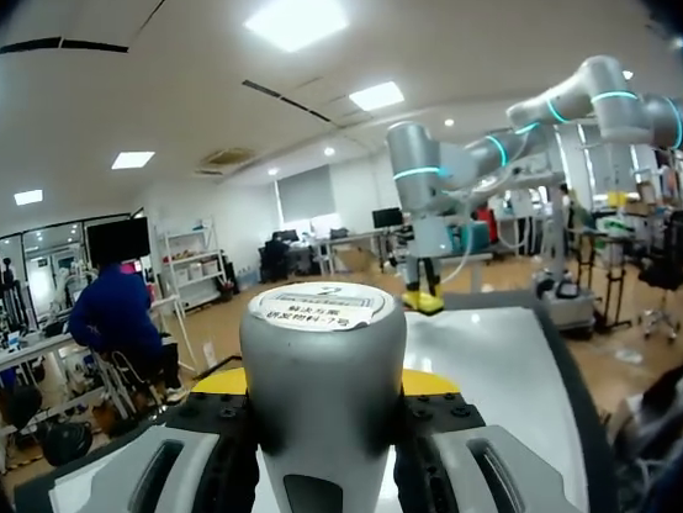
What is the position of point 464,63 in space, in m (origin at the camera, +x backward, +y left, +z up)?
(-2.124, -1.424, 2.194)

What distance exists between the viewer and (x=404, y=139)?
48.0 cm

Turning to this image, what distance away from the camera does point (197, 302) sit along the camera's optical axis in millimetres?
4338

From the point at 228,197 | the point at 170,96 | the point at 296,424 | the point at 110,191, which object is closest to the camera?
the point at 296,424

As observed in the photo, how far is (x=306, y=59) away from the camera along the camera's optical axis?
194.1cm

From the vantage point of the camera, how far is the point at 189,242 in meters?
4.518

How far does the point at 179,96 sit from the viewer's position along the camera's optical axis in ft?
6.210

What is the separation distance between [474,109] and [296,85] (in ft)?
9.030

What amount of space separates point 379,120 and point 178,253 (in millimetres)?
4299

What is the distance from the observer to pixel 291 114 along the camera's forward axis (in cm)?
306.8

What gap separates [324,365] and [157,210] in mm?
5331

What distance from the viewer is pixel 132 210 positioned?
4.213 metres

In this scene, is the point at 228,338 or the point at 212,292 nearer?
the point at 228,338

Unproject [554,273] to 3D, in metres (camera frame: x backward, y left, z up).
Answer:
(-1.702, -1.843, -0.138)

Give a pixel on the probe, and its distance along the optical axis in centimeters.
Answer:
[323, 371], 6.1 centimeters

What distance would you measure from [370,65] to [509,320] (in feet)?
8.985

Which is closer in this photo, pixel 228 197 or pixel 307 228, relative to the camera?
pixel 228 197

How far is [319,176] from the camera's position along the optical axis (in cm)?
563.4
